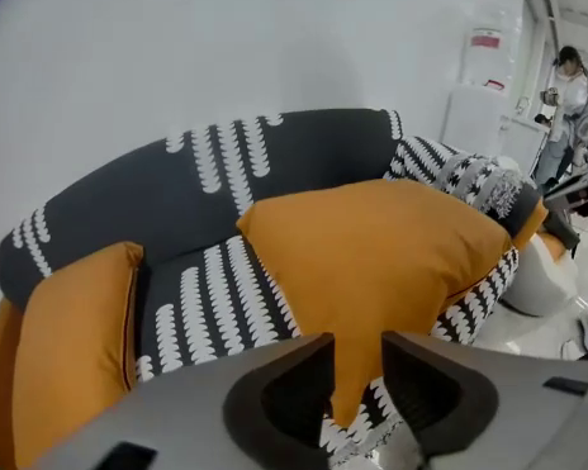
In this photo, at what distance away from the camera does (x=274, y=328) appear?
31.2 cm

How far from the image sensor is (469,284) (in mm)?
219

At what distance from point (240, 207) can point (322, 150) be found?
0.951ft

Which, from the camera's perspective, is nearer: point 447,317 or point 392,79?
point 447,317

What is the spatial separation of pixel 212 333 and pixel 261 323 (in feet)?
0.319

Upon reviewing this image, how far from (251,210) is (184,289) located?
0.804ft

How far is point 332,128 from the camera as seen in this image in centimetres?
53.8

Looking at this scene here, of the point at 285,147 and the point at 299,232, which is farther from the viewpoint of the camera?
the point at 285,147

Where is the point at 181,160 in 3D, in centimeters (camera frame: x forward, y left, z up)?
(44.0, 27.7, 17.8)

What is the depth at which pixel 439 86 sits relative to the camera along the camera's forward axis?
1.961ft

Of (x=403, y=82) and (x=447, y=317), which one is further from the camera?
(x=403, y=82)

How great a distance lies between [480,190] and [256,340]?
2.217 ft

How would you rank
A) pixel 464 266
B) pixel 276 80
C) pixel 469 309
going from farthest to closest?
pixel 276 80 > pixel 469 309 > pixel 464 266

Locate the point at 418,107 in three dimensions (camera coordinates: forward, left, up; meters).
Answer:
(0.639, -0.522, 0.592)

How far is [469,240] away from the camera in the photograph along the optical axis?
0.735 ft

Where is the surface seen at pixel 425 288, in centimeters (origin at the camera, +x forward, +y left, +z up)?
(18.3, -15.1, -6.4)

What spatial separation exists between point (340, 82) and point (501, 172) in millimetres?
569

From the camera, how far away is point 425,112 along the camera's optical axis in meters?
0.663

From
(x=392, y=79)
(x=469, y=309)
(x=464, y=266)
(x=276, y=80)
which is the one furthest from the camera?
(x=392, y=79)

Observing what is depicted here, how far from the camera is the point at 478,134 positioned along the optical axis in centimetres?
57.3

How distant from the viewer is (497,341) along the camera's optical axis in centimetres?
39.9

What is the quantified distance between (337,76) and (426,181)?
1.519 feet

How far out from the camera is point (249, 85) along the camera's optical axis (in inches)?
17.62
